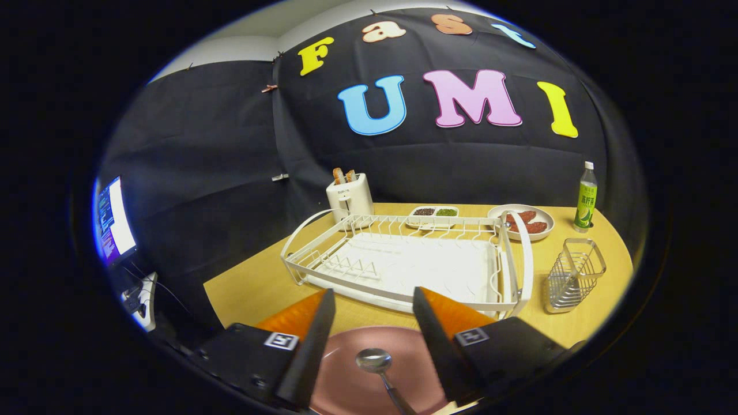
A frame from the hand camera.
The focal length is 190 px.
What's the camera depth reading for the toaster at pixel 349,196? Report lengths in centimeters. 54.0
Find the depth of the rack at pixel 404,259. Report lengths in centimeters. 37.4
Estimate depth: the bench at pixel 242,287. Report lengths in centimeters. 35.1
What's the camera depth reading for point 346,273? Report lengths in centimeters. 36.8
